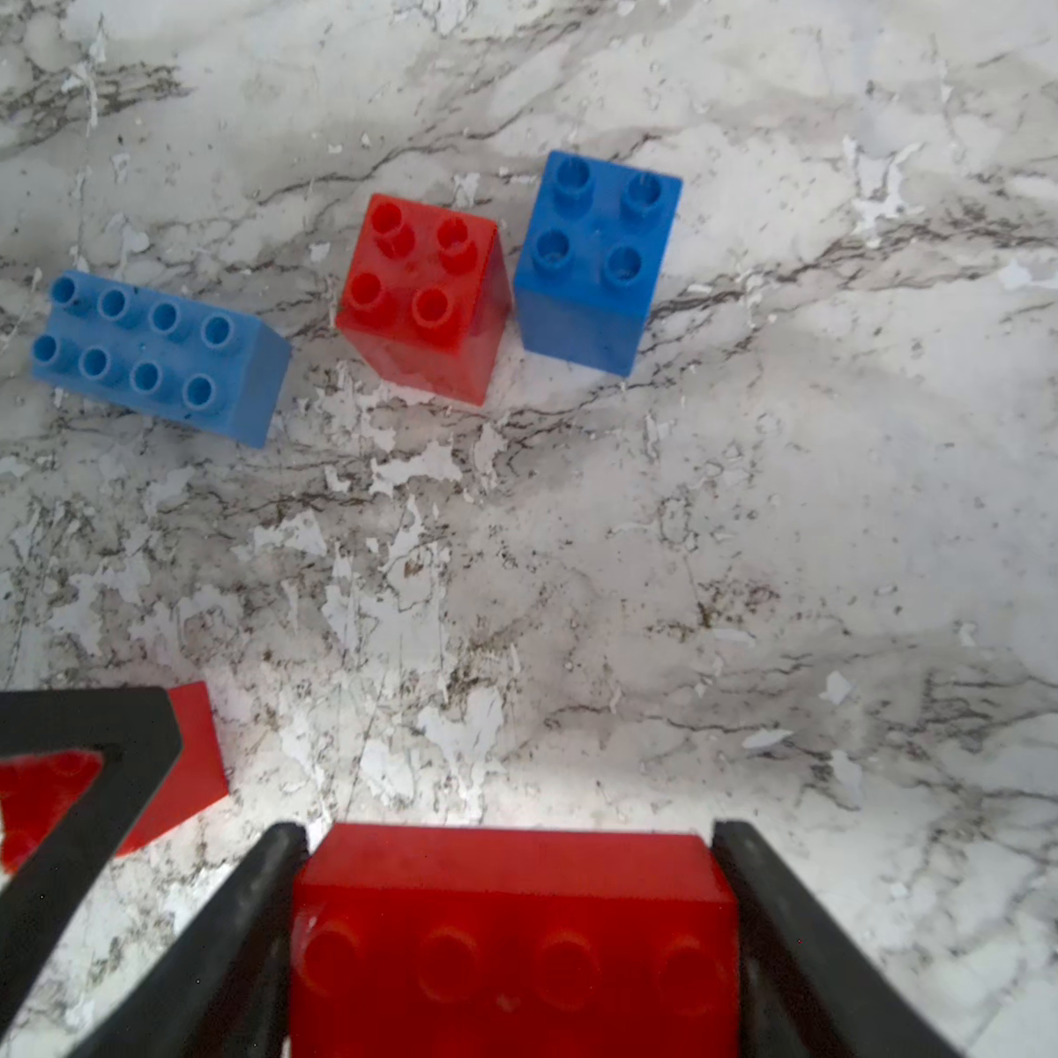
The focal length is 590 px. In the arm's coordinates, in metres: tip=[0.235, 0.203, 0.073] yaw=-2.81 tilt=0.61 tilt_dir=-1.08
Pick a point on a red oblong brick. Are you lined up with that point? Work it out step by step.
Red oblong brick: at (514, 923)
Spot straight below the gripper: (498, 865)
Gap right in the image: about 0.005 m
Gap up in the image: about 0.006 m, after correcting for the viewing angle (in raw pixels, the point is below the landing spot)
Image right, in the arm's axes = (cos(yaw), sin(yaw)) = (cos(-2.81), sin(-2.81)) = (-0.946, -0.326)
Image up, in the arm's axes = (-sin(yaw), cos(yaw)) = (0.326, -0.946)
Move = gap right * image right + gap up * image up = 0.005 * (-0.946, -0.326) + 0.006 * (0.326, -0.946) = (-0.003, -0.007) m
New position = tip + move = (0.235, 0.203) + (-0.003, -0.007) = (0.232, 0.196) m
Distance to move = sqrt((-0.003)^2 + (-0.007)^2) = 0.008 m
Lined up (within 0.02 m)? 0.008 < 0.02, so yes
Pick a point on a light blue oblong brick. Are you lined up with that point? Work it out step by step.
Light blue oblong brick: at (157, 359)
Spot straight below the gripper: (498, 865)
Gap right in the image: about -0.101 m
Gap up in the image: about 0.101 m
Image right, in the arm's axes = (cos(yaw), sin(yaw)) = (cos(-2.81), sin(-2.81)) = (-0.946, -0.326)
Image up, in the arm's axes = (-sin(yaw), cos(yaw)) = (0.326, -0.946)
Move = gap right * image right + gap up * image up = -0.101 * (-0.946, -0.326) + 0.101 * (0.326, -0.946) = (0.128, -0.063) m
New position = tip + move = (0.235, 0.203) + (0.128, -0.063) = (0.363, 0.140) m
Distance to move = sqrt(0.128^2 + (-0.063)^2) = 0.143 m
Lined up (within 0.02 m)? 0.143 >= 0.02, so no
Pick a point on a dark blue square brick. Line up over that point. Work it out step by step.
Dark blue square brick: at (598, 257)
Spot straight below the gripper: (498, 865)
Gap right in the image: about 0.019 m
Gap up in the image: about 0.112 m
Image right, in the arm's axes = (cos(yaw), sin(yaw)) = (cos(-2.81), sin(-2.81)) = (-0.946, -0.326)
Image up, in the arm's axes = (-sin(yaw), cos(yaw)) = (0.326, -0.946)
Move = gap right * image right + gap up * image up = 0.019 * (-0.946, -0.326) + 0.112 * (0.326, -0.946) = (0.019, -0.112) m
New position = tip + move = (0.235, 0.203) + (0.019, -0.112) = (0.254, 0.091) m
Distance to move = sqrt(0.019^2 + (-0.112)^2) = 0.114 m
Lined up already (within 0.02 m)? 0.114 >= 0.02, so no
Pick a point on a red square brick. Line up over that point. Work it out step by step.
Red square brick: at (421, 293)
Spot straight below the gripper: (498, 865)
Gap right in the image: about -0.020 m
Gap up in the image: about 0.104 m
Image right, in the arm's axes = (cos(yaw), sin(yaw)) = (cos(-2.81), sin(-2.81)) = (-0.946, -0.326)
Image up, in the arm's axes = (-sin(yaw), cos(yaw)) = (0.326, -0.946)
Move = gap right * image right + gap up * image up = -0.020 * (-0.946, -0.326) + 0.104 * (0.326, -0.946) = (0.053, -0.092) m
New position = tip + move = (0.235, 0.203) + (0.053, -0.092) = (0.288, 0.111) m
Distance to move = sqrt(0.053^2 + (-0.092)^2) = 0.106 m
Lined up already (within 0.02 m)? 0.106 >= 0.02, so no
